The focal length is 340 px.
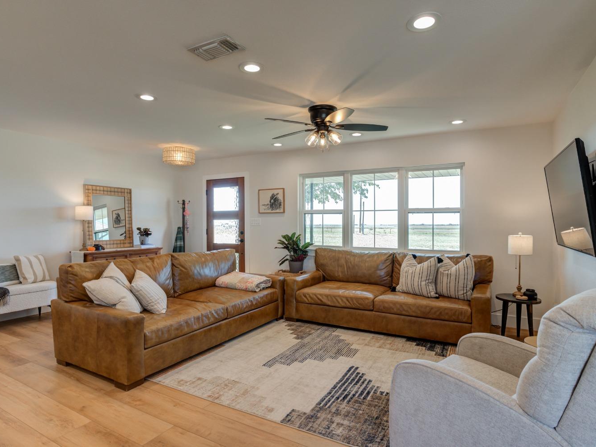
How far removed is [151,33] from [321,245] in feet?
13.4

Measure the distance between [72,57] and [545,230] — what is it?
16.7 feet

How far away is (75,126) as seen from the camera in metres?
4.33

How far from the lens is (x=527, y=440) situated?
1278mm

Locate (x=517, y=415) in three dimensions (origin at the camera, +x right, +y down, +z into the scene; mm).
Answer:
(828, 725, 1305)

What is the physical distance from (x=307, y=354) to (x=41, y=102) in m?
3.63

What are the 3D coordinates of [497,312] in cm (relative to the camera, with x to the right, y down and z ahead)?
(252, 112, 436)

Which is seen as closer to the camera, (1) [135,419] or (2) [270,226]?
(1) [135,419]

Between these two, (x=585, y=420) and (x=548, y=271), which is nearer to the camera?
(x=585, y=420)

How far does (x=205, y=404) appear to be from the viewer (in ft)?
7.85

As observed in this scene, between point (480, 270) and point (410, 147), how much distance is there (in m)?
1.93

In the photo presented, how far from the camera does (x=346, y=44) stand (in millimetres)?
2304

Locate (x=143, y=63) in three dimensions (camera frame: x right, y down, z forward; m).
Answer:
(-1.16, -1.20, 2.58)

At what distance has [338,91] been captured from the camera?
123 inches

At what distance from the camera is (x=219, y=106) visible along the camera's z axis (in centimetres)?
356

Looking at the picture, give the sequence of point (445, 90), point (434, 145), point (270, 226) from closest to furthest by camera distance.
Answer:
point (445, 90)
point (434, 145)
point (270, 226)

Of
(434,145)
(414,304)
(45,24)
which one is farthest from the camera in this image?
(434,145)

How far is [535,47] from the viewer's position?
2.34 meters

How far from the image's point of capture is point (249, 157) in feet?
20.6

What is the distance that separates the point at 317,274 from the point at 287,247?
2.76 ft

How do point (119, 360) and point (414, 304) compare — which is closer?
point (119, 360)

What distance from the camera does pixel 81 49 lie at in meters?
2.38

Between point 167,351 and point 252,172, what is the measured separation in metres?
3.96
